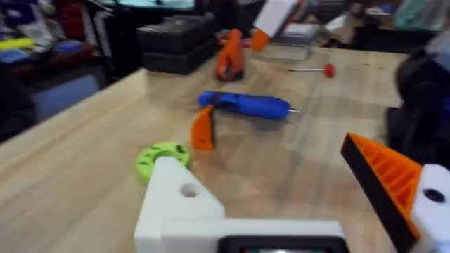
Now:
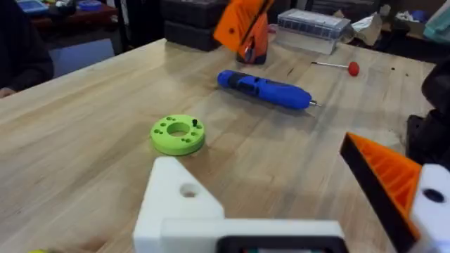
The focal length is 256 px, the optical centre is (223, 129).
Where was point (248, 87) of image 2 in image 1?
[229, 105]
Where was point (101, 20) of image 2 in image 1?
[82, 57]
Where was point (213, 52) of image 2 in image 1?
[192, 75]
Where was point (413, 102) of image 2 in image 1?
[389, 95]
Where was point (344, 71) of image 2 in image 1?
[320, 74]
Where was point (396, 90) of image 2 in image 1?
[372, 85]
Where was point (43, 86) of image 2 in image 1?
[27, 133]
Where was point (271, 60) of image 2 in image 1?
[250, 74]
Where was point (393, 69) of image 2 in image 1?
[367, 64]
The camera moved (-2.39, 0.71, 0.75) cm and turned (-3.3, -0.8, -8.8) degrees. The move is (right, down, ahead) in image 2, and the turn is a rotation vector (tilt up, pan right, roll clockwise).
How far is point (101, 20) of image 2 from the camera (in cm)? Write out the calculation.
Match in image 1: (82, 57)
Lens distortion: small
With the camera's turn undone = (82, 57) rotated by (3.3, 0.8, 8.8) degrees = (98, 21)
Parallax in x = 98 − 101 = -3 px, too small to triangulate
Depth ≈ 146.0 cm
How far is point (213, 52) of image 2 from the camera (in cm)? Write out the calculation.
Match in image 1: (192, 75)
Lens distortion: small
With the camera's turn undone = (192, 75) rotated by (3.3, 0.8, 8.8) degrees = (205, 56)
Parallax in x = 205 − 213 = -8 px, too small to triangulate
Depth ≈ 75.0 cm
